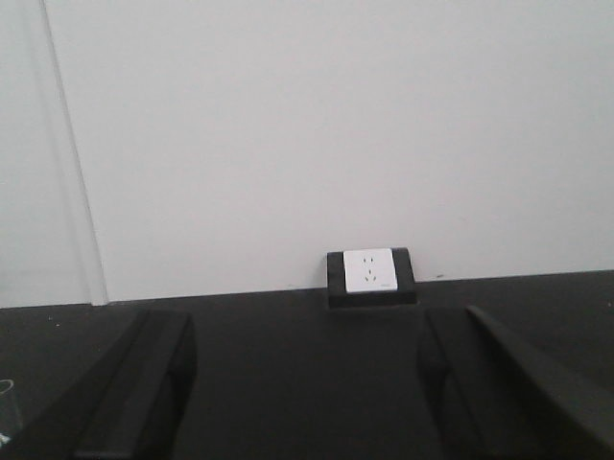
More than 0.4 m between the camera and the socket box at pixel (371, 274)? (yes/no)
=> Yes.
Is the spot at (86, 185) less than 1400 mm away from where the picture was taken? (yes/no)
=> Yes.
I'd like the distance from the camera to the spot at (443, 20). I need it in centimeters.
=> It's roughly 75.7 cm from the lens.
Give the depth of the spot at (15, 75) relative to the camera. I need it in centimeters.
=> Its depth is about 80.1 cm.
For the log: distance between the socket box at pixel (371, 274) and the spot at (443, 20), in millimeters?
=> I'd say 427 mm.
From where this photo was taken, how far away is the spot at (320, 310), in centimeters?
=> Approximately 79.7 cm.
